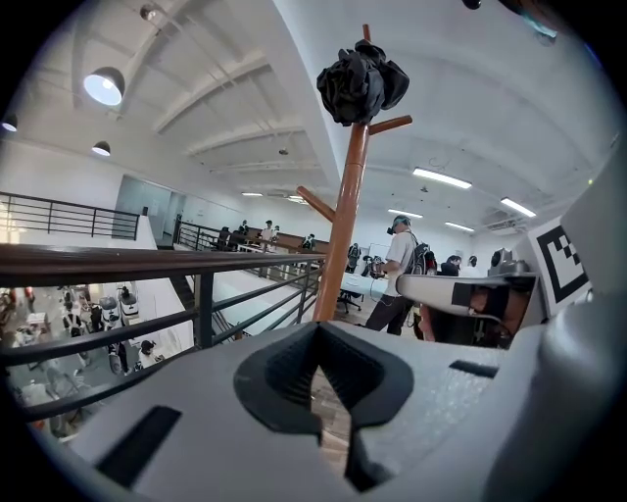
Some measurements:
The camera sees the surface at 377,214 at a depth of 18 feet.
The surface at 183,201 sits 14 feet from the camera.
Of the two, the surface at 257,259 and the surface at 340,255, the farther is the surface at 257,259.
